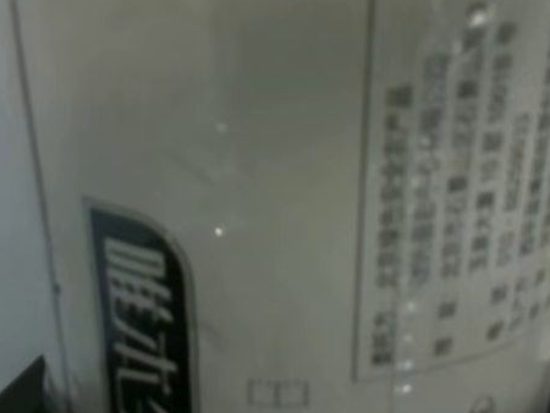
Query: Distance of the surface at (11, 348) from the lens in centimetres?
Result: about 16.7 centimetres
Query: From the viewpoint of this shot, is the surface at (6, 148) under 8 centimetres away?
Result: no
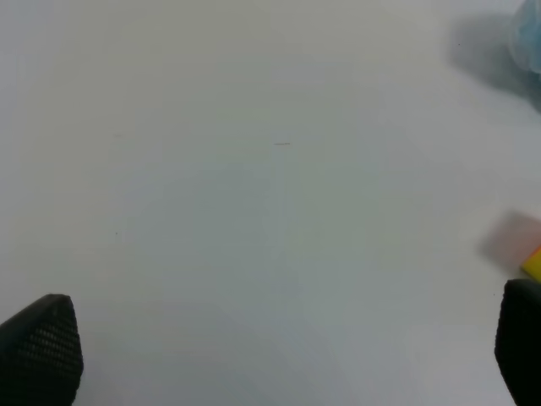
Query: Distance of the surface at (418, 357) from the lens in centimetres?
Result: about 35.9 centimetres
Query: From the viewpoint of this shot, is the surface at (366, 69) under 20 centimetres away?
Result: no
